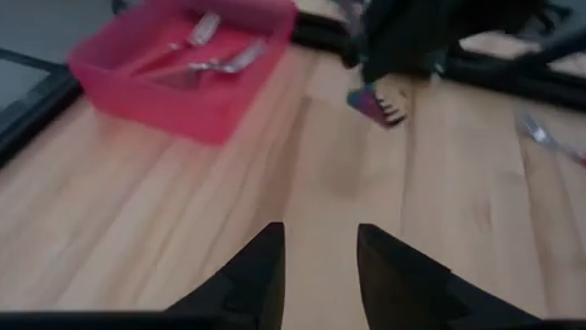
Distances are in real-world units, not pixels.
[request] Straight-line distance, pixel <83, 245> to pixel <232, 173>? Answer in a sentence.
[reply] I get 15.1 centimeters.
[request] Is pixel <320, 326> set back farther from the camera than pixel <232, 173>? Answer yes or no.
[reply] No.
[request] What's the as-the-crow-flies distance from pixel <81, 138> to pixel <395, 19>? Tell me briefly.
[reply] Somewhere around 37.6 centimeters.
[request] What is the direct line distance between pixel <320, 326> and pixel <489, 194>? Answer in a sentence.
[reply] It's about 24.6 centimeters.
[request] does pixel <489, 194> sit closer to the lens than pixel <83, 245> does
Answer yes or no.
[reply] No.
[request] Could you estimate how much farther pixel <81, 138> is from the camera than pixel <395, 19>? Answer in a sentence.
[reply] I'd say 26.3 centimeters.
